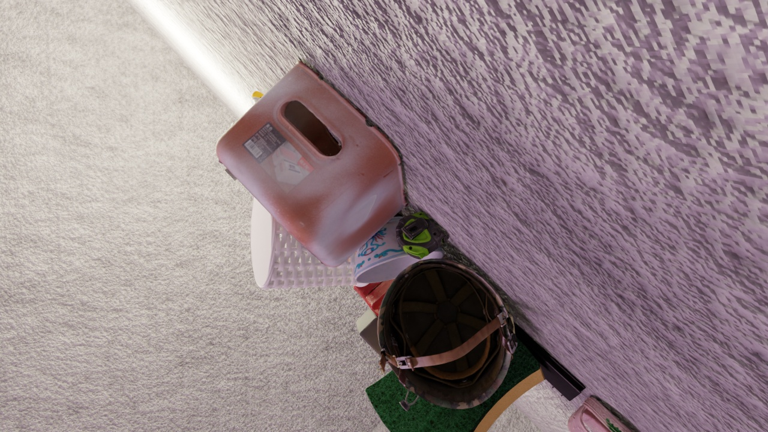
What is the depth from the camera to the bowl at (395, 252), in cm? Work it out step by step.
Edges: (354, 279), (442, 228)
True size across the view ≈ 16.0 cm
Size in pixels = sqrt((442 - 354)^2 + (279 - 228)^2) = 102 px
Focal length ≈ 550 px
Distance from the camera = focal length * true size / size in pixels = 550 * 16.0 / 102 = 86.3 cm
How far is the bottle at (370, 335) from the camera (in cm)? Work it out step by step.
Edges: (371, 310), (375, 352)
True size across the view ≈ 8.4 cm
Size in pixels = sqrt((375 - 371)^2 + (352 - 310)^2) = 42 px
Distance from the camera = focal length * true size / size in pixels = 550 * 8.4 / 42 = 110.0 cm
